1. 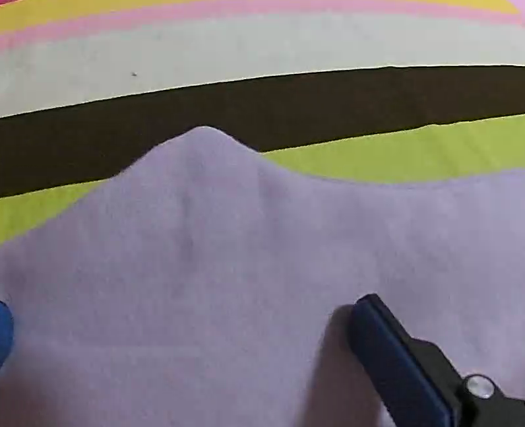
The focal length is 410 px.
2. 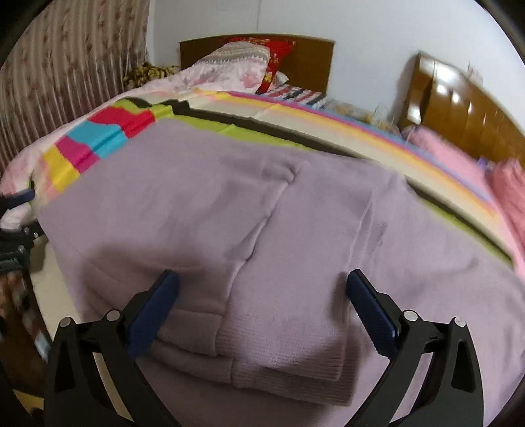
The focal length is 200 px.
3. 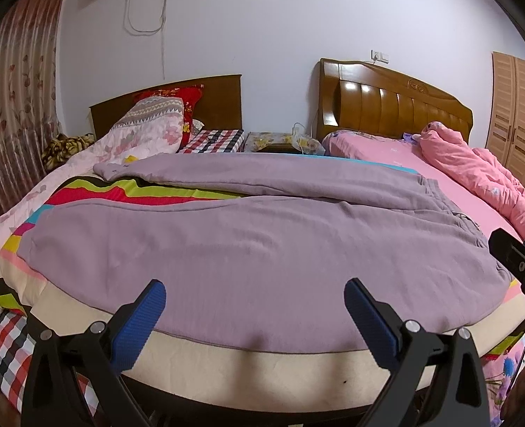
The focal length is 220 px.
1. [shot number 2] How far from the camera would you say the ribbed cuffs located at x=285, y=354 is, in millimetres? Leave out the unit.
80
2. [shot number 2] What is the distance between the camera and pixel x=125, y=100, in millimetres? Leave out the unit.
375
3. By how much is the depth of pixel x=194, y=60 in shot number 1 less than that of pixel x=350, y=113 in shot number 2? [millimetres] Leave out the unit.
854
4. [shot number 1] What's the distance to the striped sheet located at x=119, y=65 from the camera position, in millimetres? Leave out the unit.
178
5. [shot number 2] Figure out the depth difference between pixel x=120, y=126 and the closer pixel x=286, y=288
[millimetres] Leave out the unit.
164
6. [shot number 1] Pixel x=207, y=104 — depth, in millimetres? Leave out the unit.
170
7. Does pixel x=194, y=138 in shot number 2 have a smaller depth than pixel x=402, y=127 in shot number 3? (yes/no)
yes
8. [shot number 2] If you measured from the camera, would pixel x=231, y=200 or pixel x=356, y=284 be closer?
pixel x=356, y=284
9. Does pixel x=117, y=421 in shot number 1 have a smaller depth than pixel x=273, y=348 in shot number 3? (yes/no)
yes
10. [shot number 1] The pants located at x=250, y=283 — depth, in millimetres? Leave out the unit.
114
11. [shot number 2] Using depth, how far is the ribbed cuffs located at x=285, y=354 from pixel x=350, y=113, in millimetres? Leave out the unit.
1300
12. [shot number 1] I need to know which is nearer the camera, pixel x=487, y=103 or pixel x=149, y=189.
pixel x=149, y=189
